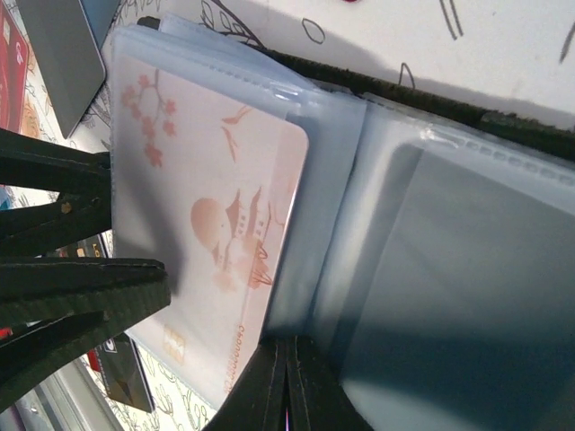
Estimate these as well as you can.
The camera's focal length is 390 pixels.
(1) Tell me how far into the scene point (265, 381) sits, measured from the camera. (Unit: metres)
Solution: It's 0.068 m away.
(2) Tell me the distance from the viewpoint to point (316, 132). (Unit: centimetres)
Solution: Maybe 6.7 cm.
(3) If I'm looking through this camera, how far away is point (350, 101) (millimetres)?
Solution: Close to 67 mm.
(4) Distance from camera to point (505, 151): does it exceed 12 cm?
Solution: no
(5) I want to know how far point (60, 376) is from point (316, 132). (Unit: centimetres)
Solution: I get 28.2 cm.
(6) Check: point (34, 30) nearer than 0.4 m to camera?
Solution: yes
